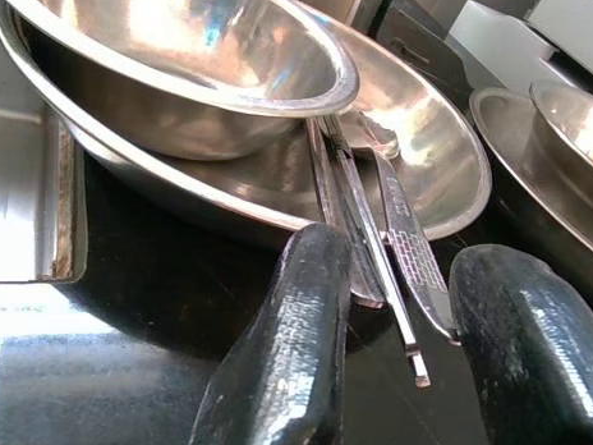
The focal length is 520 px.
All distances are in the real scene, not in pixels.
| the spot at (307,252)–the spot at (12,36) distance | 11 cm |
| the spot at (76,209) to the spot at (458,281) dist | 12 cm |
| range to the spot at (307,252) | 8 cm |
